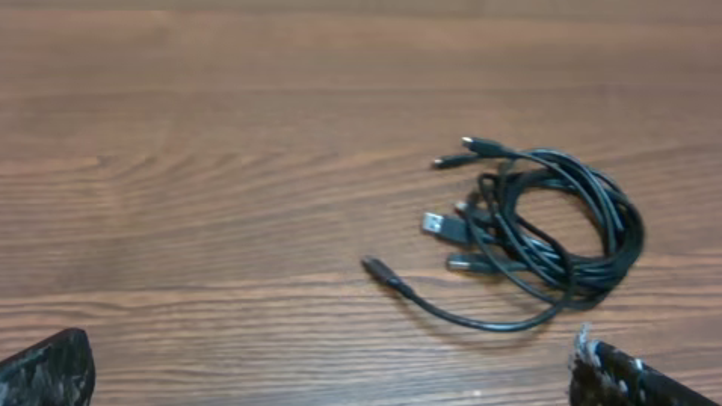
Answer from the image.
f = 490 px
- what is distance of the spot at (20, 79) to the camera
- Roughly 41.8 cm from the viewpoint.
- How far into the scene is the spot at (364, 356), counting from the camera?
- Around 28.5 cm.
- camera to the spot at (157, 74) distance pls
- Somewhere near 44.7 cm.
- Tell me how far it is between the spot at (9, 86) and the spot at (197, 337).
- About 30.6 cm.
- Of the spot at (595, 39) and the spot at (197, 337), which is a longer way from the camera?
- The spot at (595, 39) is further away.
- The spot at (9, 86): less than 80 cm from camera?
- yes
